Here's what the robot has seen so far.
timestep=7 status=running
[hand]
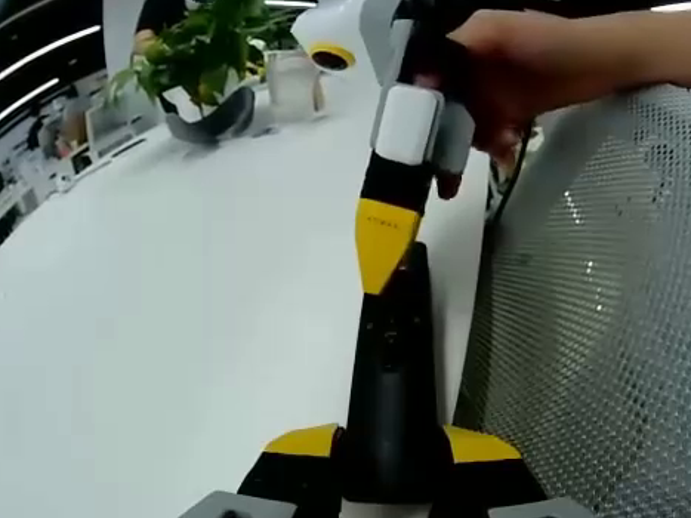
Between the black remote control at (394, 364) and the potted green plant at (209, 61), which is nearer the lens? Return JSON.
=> {"answer": "black remote control"}
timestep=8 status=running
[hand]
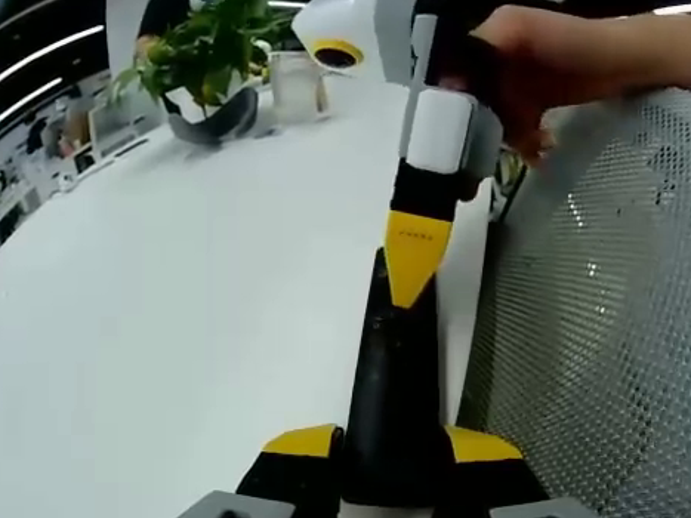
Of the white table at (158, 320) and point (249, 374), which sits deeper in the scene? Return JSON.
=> {"answer": "white table at (158, 320)"}
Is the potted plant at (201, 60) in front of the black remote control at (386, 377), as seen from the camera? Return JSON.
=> {"answer": false}
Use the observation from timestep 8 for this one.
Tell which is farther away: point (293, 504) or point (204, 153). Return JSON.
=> {"answer": "point (204, 153)"}
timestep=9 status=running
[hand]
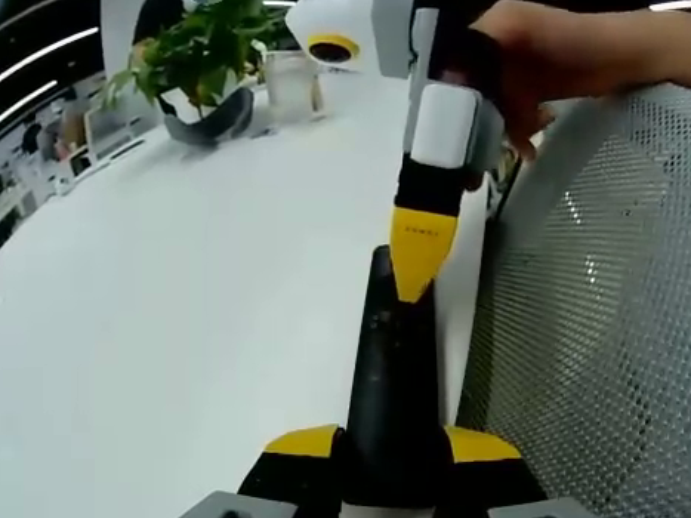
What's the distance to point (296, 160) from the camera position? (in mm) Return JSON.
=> {"answer_mm": 386}
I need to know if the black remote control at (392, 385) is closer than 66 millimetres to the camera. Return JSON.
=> {"answer": false}
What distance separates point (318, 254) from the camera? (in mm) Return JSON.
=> {"answer_mm": 233}
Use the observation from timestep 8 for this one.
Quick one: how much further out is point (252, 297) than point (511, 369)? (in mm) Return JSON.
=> {"answer_mm": 68}
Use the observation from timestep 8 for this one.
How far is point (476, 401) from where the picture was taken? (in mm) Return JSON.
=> {"answer_mm": 137}
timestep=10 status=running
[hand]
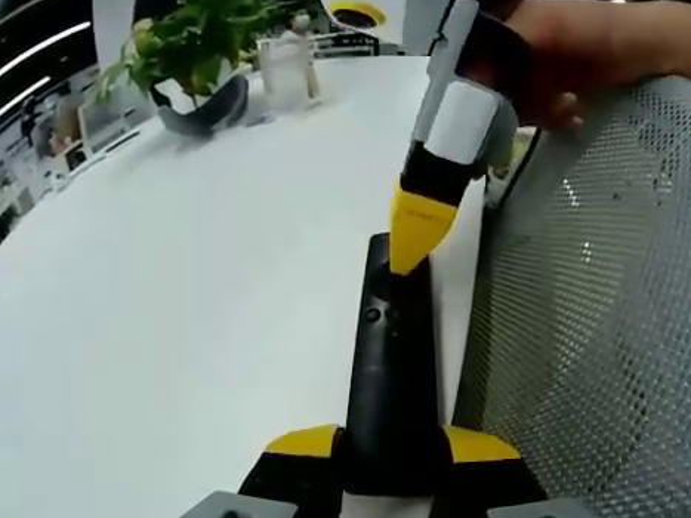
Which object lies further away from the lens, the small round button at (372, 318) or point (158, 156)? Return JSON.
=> {"answer": "point (158, 156)"}
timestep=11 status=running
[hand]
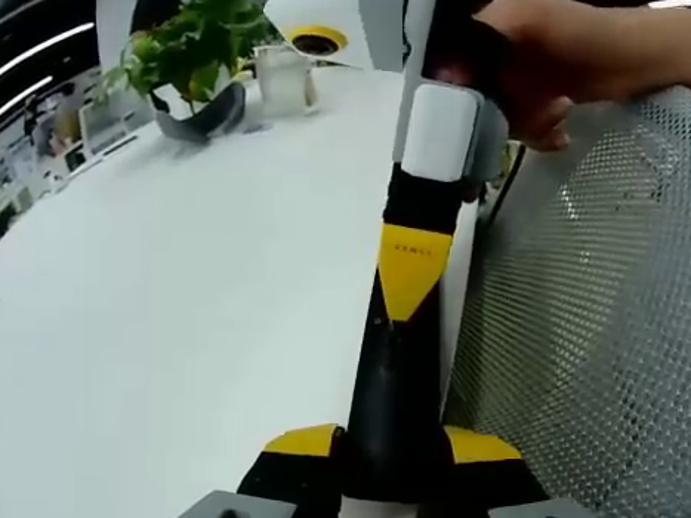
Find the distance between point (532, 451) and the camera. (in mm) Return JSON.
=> {"answer_mm": 97}
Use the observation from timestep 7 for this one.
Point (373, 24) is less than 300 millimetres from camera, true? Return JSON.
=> {"answer": true}
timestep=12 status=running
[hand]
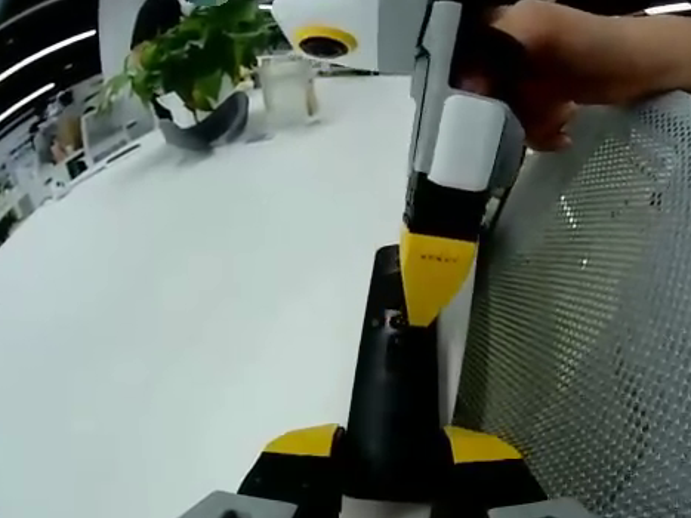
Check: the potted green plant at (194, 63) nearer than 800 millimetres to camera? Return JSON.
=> {"answer": true}
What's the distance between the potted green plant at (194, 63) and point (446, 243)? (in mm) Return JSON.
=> {"answer_mm": 580}
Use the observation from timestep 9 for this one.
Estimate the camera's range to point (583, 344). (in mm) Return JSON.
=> {"answer_mm": 102}
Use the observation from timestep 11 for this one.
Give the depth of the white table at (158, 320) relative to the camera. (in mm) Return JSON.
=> {"answer_mm": 193}
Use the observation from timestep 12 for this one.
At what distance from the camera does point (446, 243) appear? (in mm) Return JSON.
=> {"answer_mm": 109}
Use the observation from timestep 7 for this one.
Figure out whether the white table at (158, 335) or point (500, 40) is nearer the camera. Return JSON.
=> {"answer": "point (500, 40)"}
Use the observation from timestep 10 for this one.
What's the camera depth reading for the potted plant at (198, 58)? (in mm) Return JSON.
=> {"answer_mm": 441}
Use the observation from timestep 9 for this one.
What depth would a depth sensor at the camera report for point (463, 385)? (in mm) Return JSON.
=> {"answer_mm": 146}
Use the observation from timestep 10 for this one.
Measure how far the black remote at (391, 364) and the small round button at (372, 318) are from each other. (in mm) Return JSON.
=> {"answer_mm": 26}
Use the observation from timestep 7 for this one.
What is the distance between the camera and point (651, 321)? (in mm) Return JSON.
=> {"answer_mm": 71}
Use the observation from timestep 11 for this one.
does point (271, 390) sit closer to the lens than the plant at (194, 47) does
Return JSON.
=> {"answer": true}
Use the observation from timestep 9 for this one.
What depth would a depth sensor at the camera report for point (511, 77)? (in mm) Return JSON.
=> {"answer_mm": 121}
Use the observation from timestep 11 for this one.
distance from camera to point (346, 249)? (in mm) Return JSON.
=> {"answer_mm": 227}
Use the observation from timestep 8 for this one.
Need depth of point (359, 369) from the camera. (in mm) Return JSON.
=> {"answer_mm": 128}
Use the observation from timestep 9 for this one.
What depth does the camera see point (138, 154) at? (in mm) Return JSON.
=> {"answer_mm": 632}
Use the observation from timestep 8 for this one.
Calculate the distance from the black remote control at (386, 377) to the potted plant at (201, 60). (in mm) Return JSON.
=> {"answer_mm": 601}
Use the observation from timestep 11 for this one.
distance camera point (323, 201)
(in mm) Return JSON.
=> {"answer_mm": 282}
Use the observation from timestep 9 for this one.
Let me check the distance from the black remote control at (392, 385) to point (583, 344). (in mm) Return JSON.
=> {"answer_mm": 85}
